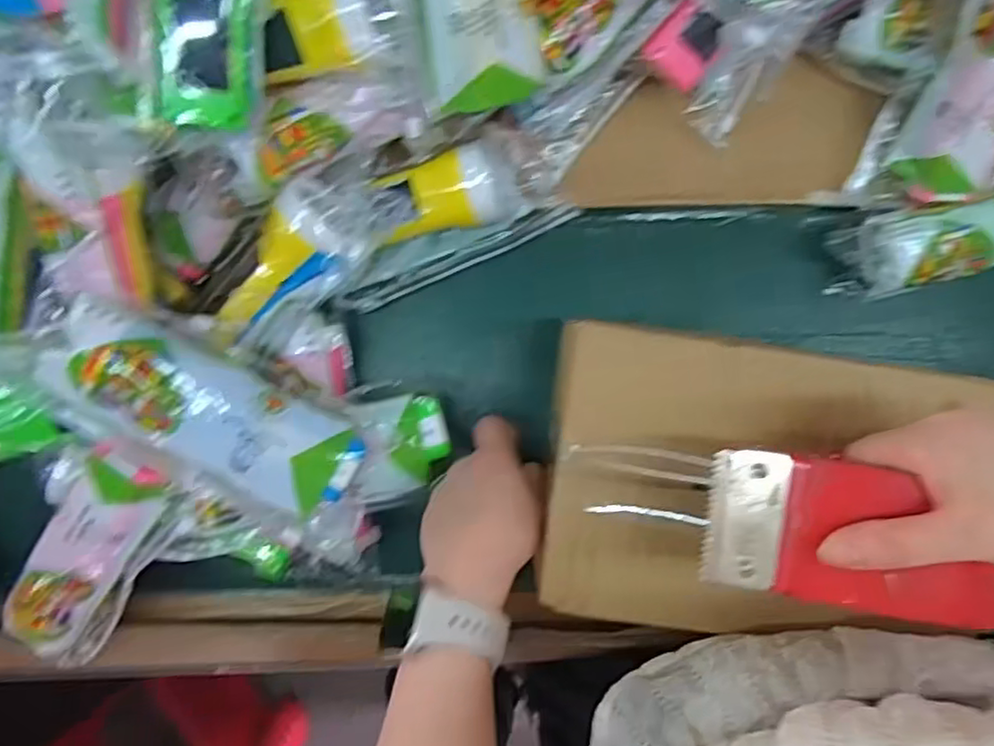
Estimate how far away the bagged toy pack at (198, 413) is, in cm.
38.5
